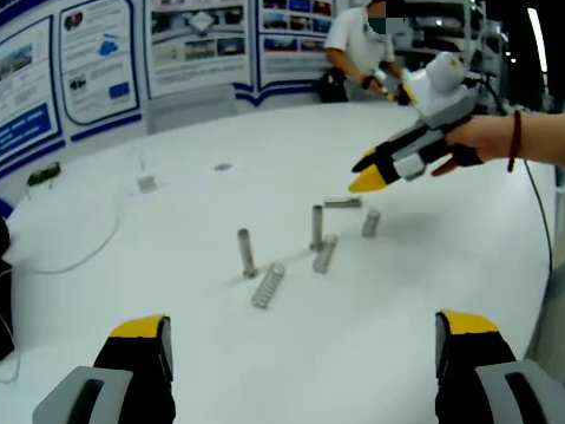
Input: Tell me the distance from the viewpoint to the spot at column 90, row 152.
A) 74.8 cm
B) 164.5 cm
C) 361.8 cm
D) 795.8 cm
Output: B)
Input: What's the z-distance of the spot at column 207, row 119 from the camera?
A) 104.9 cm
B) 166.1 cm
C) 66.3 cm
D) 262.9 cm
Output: A)
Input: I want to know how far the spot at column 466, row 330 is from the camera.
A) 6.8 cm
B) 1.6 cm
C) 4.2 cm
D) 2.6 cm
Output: A)
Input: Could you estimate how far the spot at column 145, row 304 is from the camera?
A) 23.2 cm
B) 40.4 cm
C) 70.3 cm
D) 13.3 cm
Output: A)
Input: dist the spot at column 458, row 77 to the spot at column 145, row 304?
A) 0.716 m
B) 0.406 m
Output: B)
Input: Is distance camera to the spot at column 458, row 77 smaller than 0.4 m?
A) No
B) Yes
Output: B)
